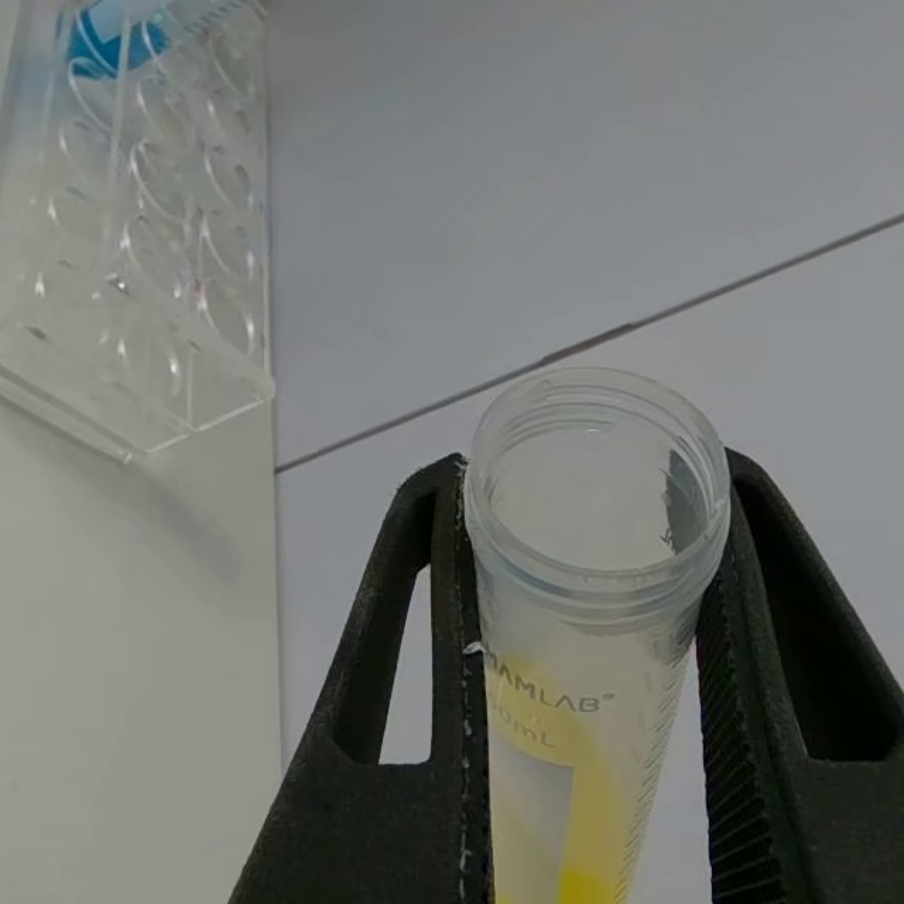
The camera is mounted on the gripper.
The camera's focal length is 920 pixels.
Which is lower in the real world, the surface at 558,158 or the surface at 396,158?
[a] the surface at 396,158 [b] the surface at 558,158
[a] the surface at 396,158
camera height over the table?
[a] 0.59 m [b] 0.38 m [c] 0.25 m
[c] 0.25 m
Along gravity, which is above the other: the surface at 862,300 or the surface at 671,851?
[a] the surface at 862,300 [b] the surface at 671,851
[a] the surface at 862,300
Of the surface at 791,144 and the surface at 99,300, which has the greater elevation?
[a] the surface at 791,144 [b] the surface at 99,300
[a] the surface at 791,144
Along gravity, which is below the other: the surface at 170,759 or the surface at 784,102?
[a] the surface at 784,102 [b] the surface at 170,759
[b] the surface at 170,759
